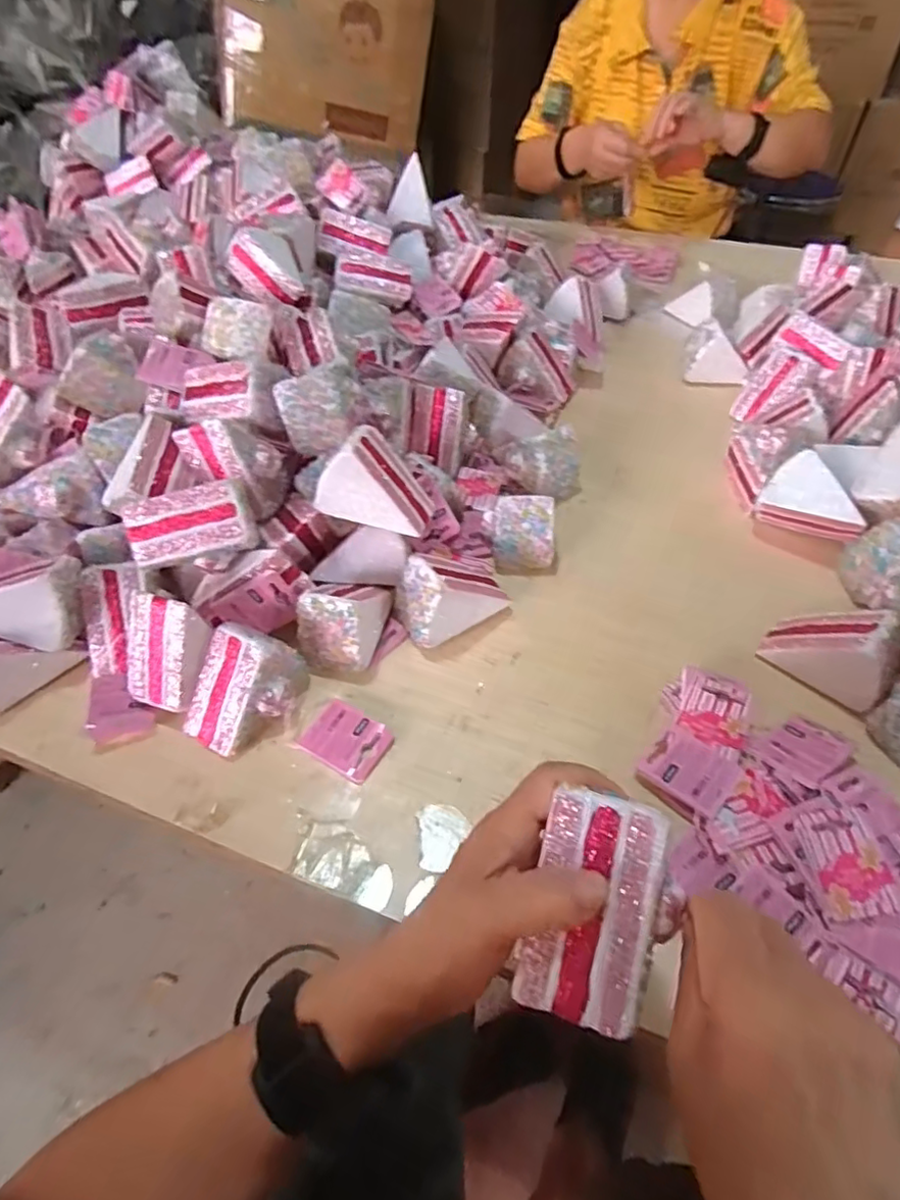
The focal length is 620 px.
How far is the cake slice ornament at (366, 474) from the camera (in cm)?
48.1
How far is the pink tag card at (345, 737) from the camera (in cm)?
45.2
